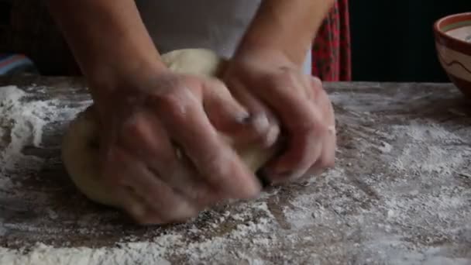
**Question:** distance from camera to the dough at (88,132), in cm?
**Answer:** 85.8 cm

